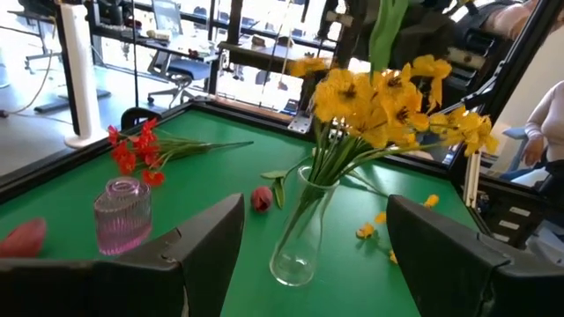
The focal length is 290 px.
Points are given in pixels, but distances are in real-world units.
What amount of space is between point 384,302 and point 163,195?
0.35 meters

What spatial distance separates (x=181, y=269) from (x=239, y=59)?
112.4cm

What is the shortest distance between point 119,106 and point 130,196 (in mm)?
2927

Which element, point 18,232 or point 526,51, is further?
point 526,51

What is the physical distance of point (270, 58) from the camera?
1049mm

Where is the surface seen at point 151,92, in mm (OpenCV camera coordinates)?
(-1436, -735, 3058)

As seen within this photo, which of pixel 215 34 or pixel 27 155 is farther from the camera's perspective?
pixel 215 34

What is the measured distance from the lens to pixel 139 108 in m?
0.64

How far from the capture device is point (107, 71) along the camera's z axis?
11.833 feet

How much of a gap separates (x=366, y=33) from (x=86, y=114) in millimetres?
2293

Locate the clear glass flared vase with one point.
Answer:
[298,231]

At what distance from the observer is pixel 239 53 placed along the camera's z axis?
108.1 centimetres

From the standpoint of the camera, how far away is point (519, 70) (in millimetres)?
589

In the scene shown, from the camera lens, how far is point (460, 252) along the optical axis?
6.6 cm

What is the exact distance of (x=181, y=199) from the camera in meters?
0.45

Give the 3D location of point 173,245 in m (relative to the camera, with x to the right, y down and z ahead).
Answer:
(-0.026, 0.020, 0.067)

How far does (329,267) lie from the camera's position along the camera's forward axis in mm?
391
